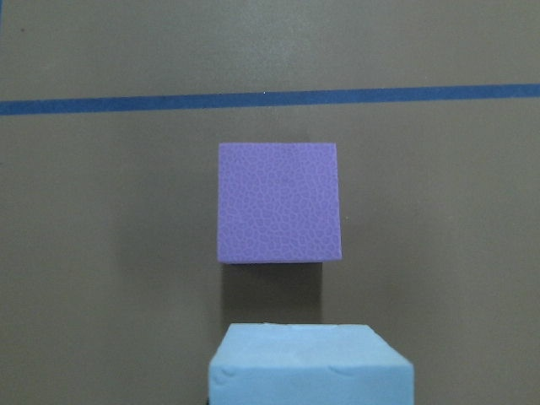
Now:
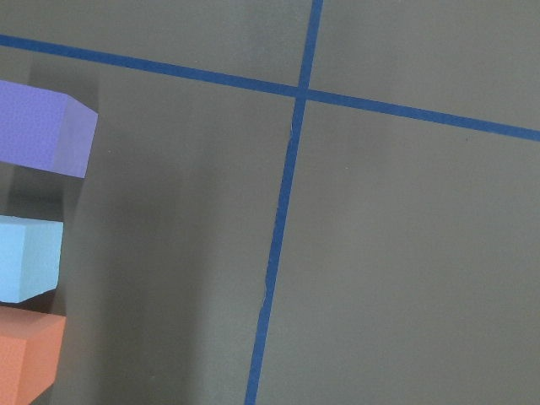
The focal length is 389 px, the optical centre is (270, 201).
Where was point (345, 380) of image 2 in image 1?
out of view
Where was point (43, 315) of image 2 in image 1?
out of view
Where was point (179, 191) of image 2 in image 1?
[452, 252]
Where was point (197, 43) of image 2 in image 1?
[419, 54]
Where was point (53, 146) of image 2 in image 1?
[333, 222]
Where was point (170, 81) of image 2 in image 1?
[399, 108]
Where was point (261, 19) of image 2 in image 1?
[488, 10]
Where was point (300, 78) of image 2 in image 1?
out of view
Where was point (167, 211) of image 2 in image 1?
[444, 283]
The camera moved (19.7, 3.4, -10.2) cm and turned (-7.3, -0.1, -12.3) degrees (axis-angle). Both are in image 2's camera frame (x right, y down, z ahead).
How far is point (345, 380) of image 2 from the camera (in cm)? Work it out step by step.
Same point in image 1: out of view, so can't triangulate
Estimated depth ~ 36.3 cm
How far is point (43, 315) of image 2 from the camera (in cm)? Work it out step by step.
Same point in image 1: out of view, so can't triangulate
Estimated depth ~ 34.5 cm
